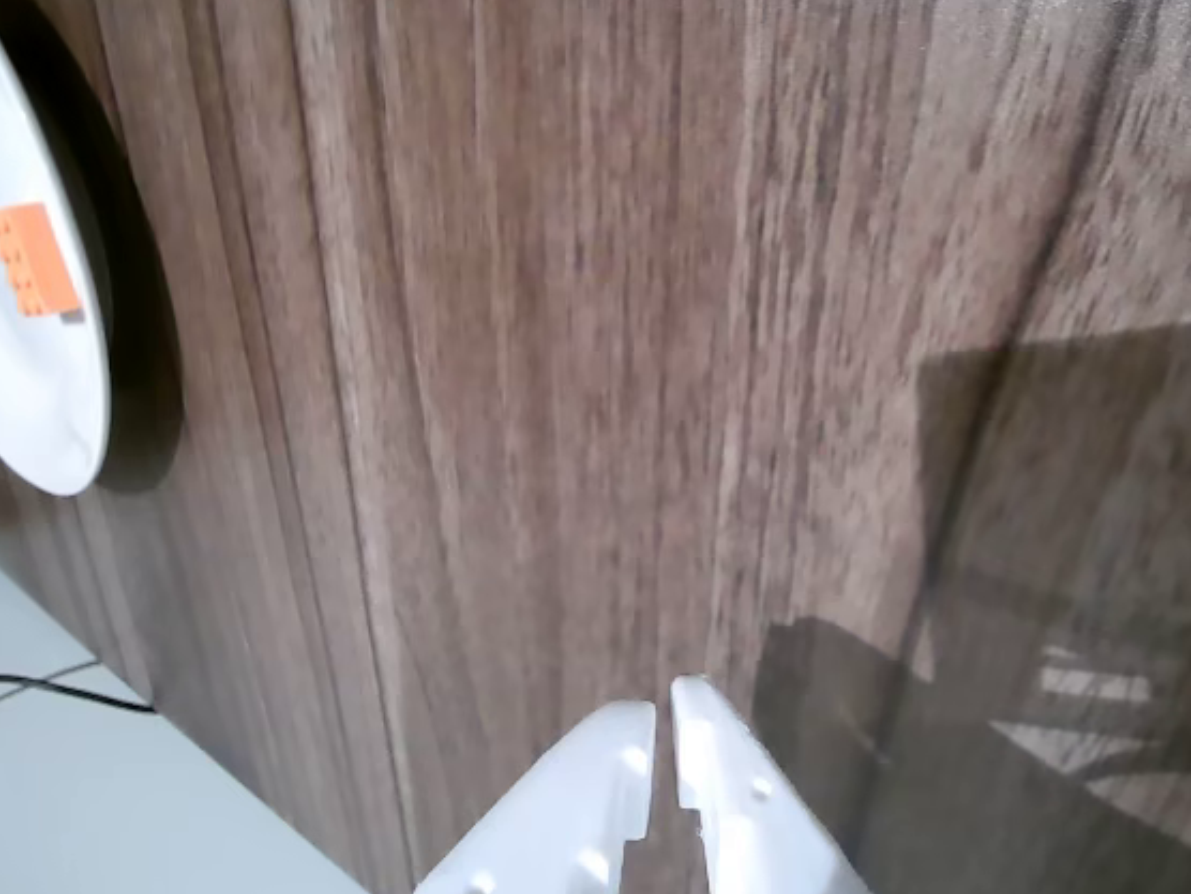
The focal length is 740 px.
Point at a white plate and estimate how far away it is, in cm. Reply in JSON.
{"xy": [58, 419], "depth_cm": 28.8}
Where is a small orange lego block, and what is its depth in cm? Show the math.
Location: (33, 262)
Edges: (13, 207), (51, 314)
Size in the image = sqrt((51 - 13)^2 + (314 - 207)^2) = 114 px
True size: about 3.5 cm
Depth = focal length * true size / size in the image = 740 * 3.5 / 114 = 22.7 cm
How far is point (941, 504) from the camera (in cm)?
11.1
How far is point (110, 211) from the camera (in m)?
0.241
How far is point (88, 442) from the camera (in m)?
0.254
